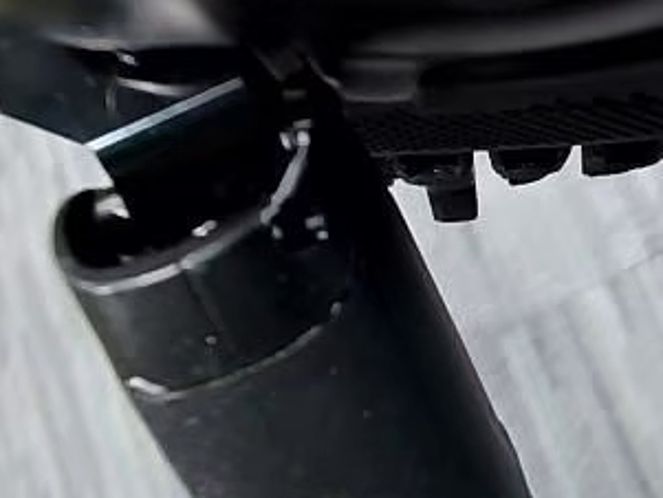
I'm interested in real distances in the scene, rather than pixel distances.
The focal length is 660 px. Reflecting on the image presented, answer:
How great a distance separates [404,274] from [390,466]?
19 millimetres

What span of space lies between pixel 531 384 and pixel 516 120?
598mm

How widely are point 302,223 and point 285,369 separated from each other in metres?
0.013

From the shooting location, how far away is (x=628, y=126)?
7.0cm

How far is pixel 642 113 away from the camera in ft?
0.216

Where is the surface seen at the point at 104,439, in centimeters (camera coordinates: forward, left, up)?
(130.1, 41.6, -35.9)

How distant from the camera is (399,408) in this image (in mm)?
64

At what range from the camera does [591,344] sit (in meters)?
0.573

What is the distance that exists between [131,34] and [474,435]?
0.160ft

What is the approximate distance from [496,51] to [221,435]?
42 mm

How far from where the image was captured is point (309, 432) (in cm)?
6.3

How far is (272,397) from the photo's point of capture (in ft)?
0.204

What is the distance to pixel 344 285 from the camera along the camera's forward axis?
0.062m

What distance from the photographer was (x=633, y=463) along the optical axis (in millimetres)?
542

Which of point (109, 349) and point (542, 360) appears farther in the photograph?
point (542, 360)

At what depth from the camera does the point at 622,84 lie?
2.36 inches

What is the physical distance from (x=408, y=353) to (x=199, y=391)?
0.020 metres

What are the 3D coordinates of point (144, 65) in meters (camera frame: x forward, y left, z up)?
(0.061, 0.015, 0.015)

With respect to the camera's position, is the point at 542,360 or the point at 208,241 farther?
the point at 542,360

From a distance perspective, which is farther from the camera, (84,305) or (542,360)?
(542,360)

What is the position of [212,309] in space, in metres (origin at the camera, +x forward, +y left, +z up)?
(0.059, 0.010, -0.005)
